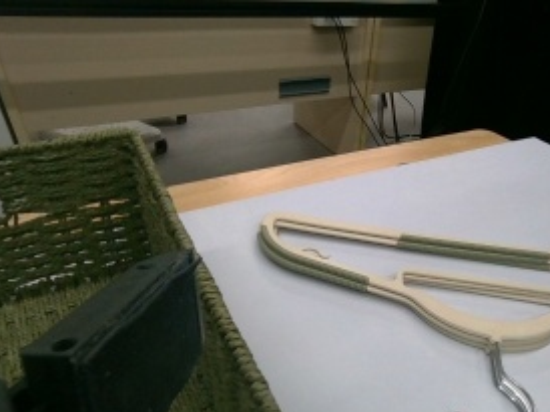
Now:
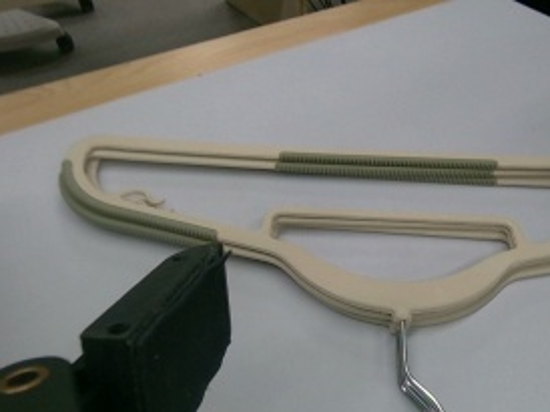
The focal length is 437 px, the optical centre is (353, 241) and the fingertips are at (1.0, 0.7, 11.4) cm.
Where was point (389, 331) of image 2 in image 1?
[484, 352]
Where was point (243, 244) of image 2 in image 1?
[387, 287]
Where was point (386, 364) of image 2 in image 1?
[485, 371]
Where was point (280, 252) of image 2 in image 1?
[411, 295]
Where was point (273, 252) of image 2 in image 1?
[407, 294]
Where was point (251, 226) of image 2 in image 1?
[389, 277]
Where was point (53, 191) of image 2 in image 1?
[250, 244]
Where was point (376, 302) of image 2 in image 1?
[478, 329]
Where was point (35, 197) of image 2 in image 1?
[238, 247]
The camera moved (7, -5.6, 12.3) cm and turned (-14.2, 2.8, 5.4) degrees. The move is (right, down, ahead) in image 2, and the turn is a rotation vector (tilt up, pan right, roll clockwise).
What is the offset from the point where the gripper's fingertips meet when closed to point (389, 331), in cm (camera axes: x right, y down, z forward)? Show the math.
In image 1: (484, 352)
Lens distortion: small
With the camera's turn undone = (484, 352) rotated by (14.2, -2.8, -5.4) degrees = (462, 230)
Disparity in y = 230 - 331 = -101 px
Pixels from centre = 230 - 241 = -11 px
Depth = (focal length * move down - pixels from centre * move ahead) / disparity = (437 * (-5.6) - (-11) * 12.3) / (-101) = (-2447.2 - (-135.3)) / (-101) = -2311.9 / (-101) = 22.9 cm
Right of the camera = (x - centre x) * depth / focal length = (389 - 353) * 22.9 / 437 = 1.9 cm
Down from the camera = (y - centre y) * depth / focal length = (331 - 241) * 22.9 / 437 = 4.7 cm
From the fingertips = (right, down, depth) - fingertips = (1.9, 4.7, 22.9) - (1.0, 0.7, 11.4) = (0.9, 4.0, 11.5) cm
Between the fingers? no
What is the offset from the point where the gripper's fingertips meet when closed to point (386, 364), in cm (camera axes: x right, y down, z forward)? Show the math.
In image 1: (485, 371)
Lens distortion: small
With the camera's turn undone = (485, 371) rotated by (14.2, -2.8, -5.4) degrees = (464, 247)
Disparity in y = 247 - 364 = -117 px
Pixels from centre = 247 - 241 = 6 px
Depth = (focal length * move down - pixels from centre * move ahead) / disparity = (437 * (-5.6) - 6 * 12.3) / (-117) = (-2447.2 - 73.8) / (-117) = -2521 / (-117) = 21.5 cm
Right of the camera = (x - centre x) * depth / focal length = (386 - 353) * 21.5 / 437 = 1.6 cm
Down from the camera = (y - centre y) * depth / focal length = (364 - 241) * 21.5 / 437 = 6.1 cm
From the fingertips = (right, down, depth) - fingertips = (1.6, 6.1, 21.5) - (1.0, 0.7, 11.4) = (0.6, 5.4, 10.1) cm
Between the fingers? no
